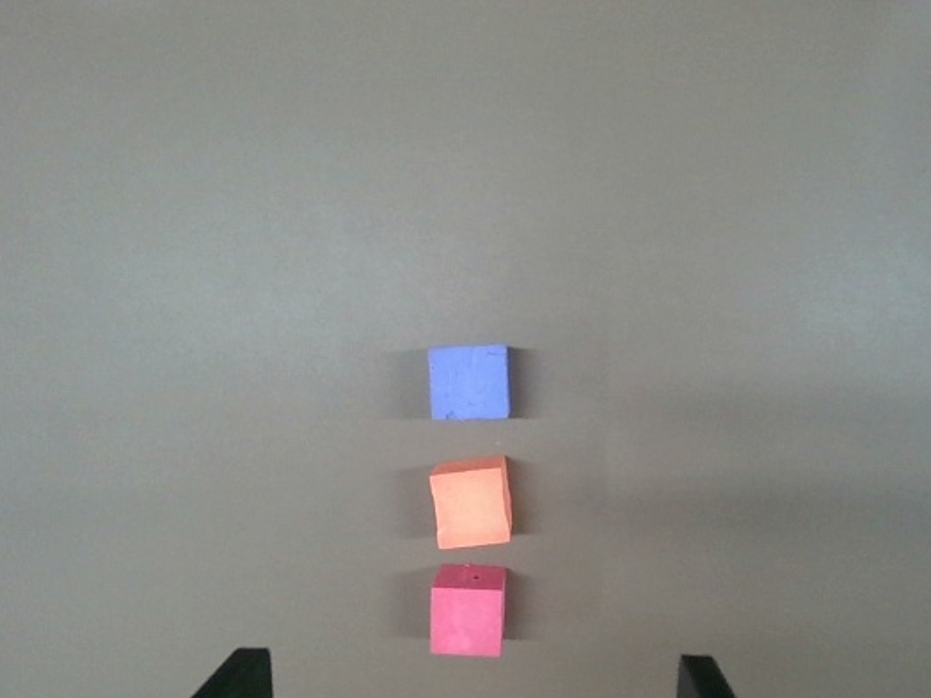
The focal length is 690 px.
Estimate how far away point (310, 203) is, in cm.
59.1
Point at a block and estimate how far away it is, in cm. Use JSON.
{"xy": [468, 594], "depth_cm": 57.5}
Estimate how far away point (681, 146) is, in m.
0.578
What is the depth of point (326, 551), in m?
0.633
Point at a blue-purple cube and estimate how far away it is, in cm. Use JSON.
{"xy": [468, 373], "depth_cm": 55.1}
